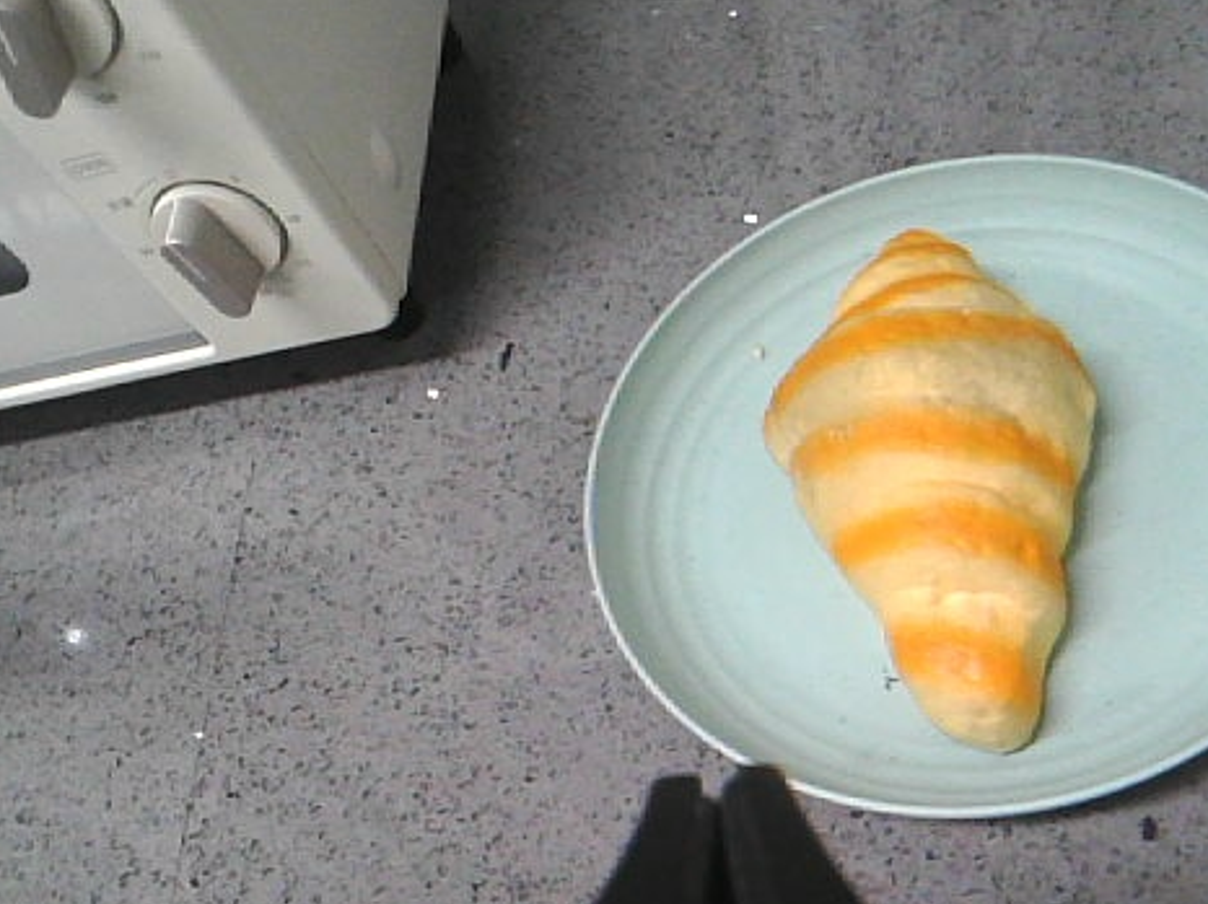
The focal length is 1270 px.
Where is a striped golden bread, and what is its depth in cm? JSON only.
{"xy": [926, 431], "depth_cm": 30.4}
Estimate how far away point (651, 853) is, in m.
0.095
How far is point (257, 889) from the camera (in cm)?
34.0
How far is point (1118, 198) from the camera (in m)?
0.359
